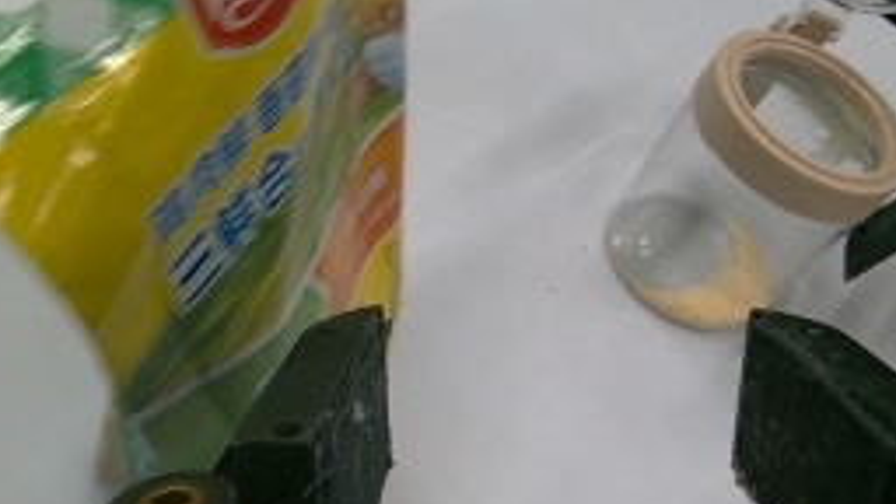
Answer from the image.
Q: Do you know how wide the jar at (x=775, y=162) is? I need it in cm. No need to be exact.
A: 7 centimeters
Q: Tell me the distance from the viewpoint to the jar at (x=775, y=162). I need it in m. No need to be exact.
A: 0.25 meters
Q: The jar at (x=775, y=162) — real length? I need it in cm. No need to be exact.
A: 12 centimeters
